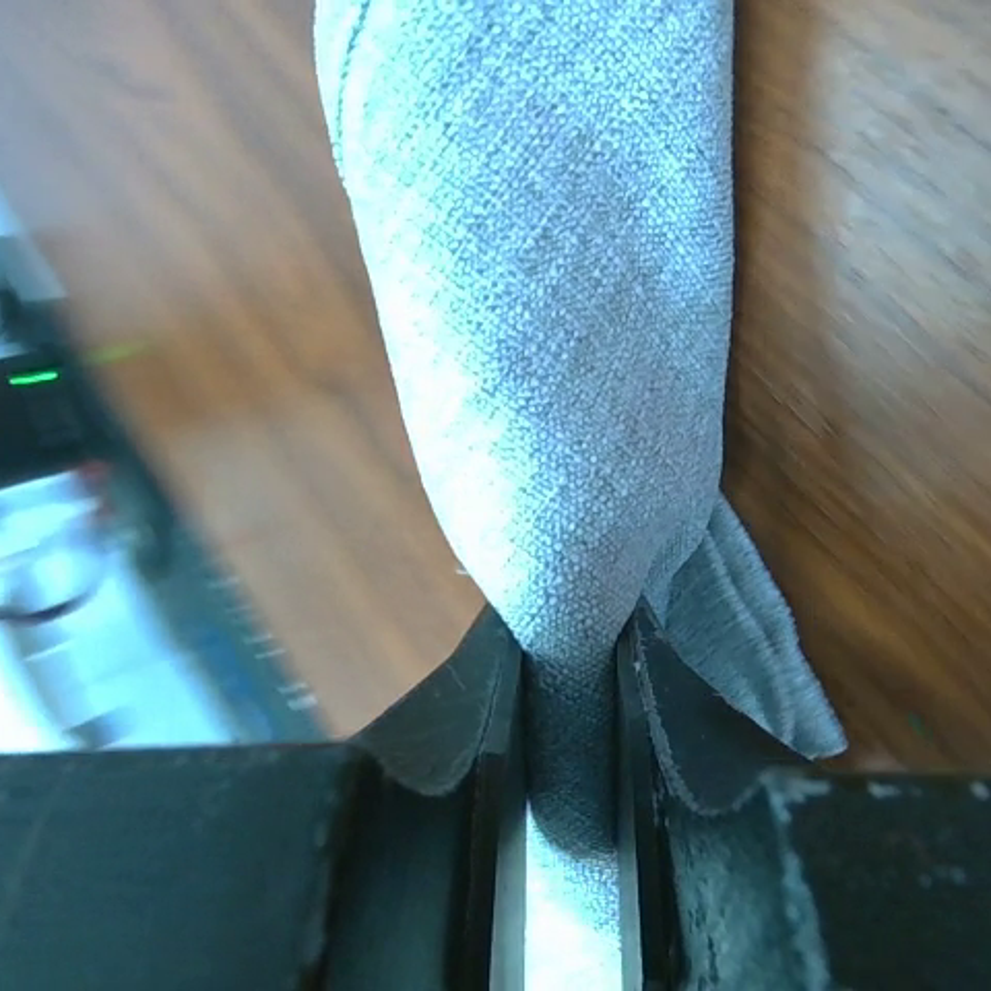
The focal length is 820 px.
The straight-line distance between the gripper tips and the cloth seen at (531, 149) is eight centimetres.
